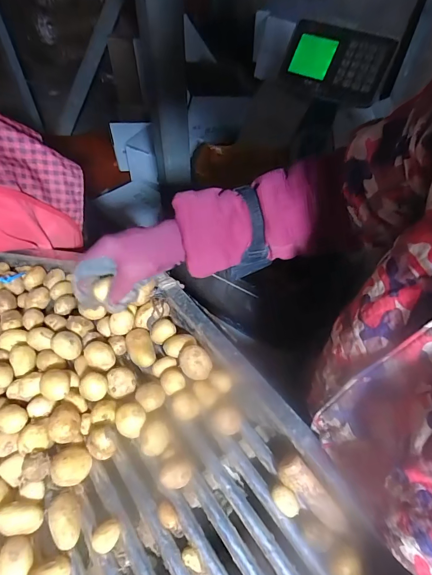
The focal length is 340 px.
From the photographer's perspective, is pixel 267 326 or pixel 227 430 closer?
pixel 227 430

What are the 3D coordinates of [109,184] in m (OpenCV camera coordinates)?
(-0.666, -0.645, 2.111)

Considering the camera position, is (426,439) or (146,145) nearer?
(426,439)

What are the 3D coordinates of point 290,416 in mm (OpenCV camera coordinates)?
(93, 162, 425)

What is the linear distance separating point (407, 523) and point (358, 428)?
70 mm

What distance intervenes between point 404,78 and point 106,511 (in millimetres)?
1843

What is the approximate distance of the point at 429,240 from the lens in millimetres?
198

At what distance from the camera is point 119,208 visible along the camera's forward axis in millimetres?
1449

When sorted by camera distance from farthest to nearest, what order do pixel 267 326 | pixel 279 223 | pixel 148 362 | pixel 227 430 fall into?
1. pixel 267 326
2. pixel 148 362
3. pixel 227 430
4. pixel 279 223

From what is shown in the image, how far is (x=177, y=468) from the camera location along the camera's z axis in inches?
16.43

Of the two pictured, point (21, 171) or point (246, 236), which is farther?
point (21, 171)

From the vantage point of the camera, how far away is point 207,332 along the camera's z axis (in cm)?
50.7

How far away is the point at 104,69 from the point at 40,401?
2.189 m

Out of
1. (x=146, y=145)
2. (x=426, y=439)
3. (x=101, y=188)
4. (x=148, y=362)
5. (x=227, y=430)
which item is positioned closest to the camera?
(x=426, y=439)

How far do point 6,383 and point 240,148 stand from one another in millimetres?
1096

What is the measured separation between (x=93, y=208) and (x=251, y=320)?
3.106 ft

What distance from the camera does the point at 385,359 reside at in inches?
9.37

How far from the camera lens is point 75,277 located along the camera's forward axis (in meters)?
0.401

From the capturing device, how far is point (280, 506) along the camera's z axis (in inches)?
15.52

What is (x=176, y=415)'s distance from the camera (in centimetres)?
46.7

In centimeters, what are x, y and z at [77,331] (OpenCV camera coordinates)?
(-21.8, 6.9, 53.2)

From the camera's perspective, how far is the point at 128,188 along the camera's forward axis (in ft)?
5.286

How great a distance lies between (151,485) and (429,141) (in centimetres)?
45.8
